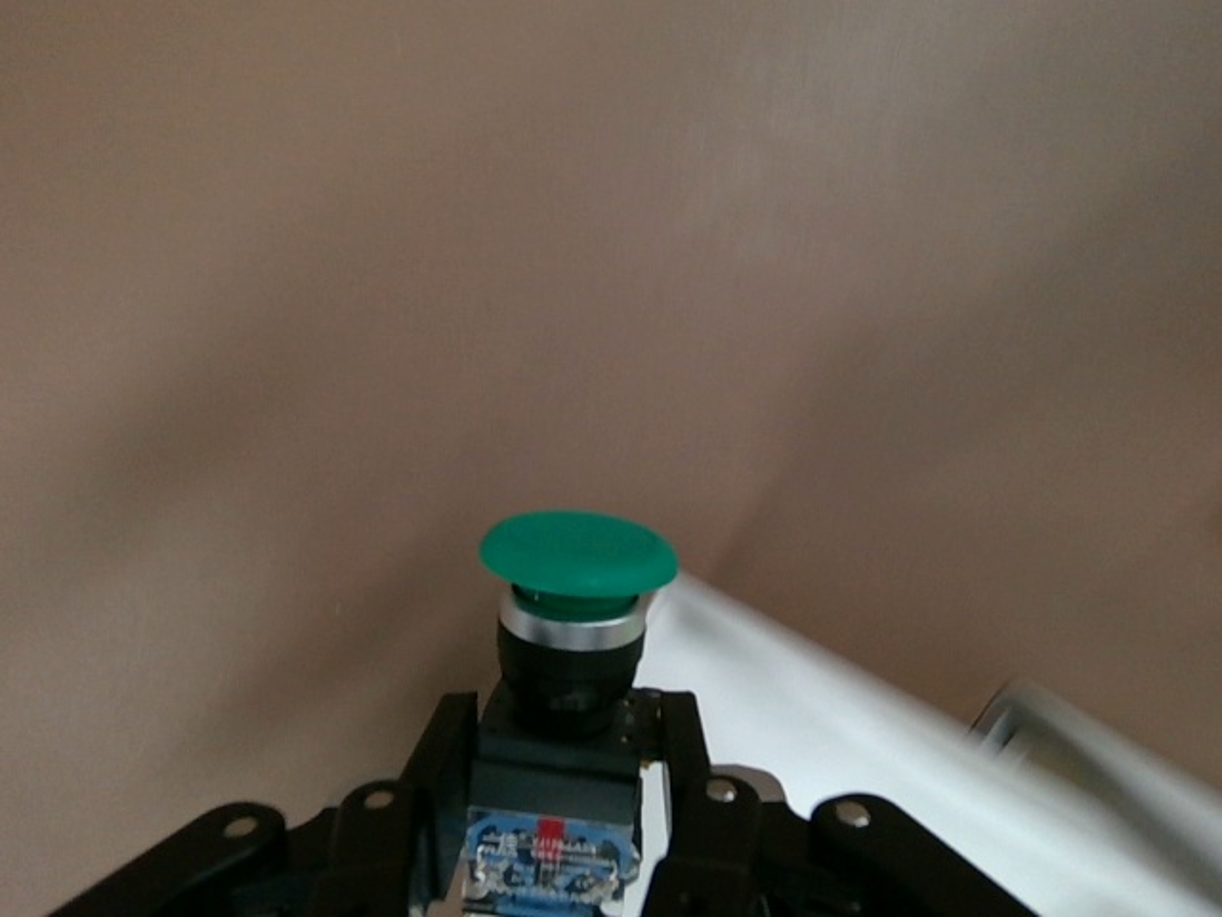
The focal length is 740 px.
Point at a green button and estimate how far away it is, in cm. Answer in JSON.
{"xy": [579, 564], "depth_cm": 13.8}
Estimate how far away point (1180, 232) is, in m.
0.283
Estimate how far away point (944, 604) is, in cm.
31.1
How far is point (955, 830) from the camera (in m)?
0.280
